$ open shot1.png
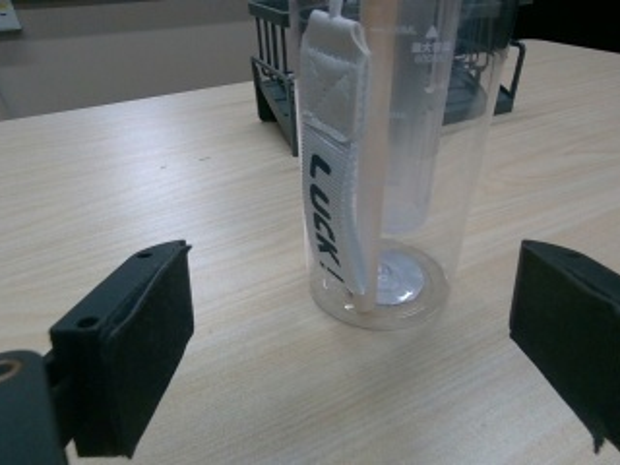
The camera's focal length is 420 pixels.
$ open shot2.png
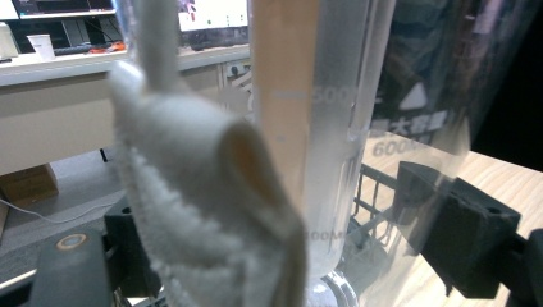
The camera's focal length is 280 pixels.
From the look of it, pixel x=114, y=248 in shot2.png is 2.7 inches from the camera.
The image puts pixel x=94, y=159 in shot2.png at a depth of 78.0 inches.
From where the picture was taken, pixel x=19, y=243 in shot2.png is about 48.6 inches away.
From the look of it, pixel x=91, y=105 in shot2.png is 49.5 inches from the camera.
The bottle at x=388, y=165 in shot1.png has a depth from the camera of 5.6 inches.
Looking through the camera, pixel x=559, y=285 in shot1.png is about 3.2 inches away.
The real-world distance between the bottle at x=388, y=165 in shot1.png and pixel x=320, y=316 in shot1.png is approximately 3.4 inches.
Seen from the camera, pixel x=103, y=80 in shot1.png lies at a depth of 58.2 inches.
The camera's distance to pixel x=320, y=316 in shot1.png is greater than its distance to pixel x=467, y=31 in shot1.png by 2.9 inches.
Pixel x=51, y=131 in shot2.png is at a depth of 47.9 inches.
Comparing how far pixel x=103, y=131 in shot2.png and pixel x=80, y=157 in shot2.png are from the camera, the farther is pixel x=80, y=157 in shot2.png.
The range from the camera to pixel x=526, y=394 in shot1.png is 6.2 inches.
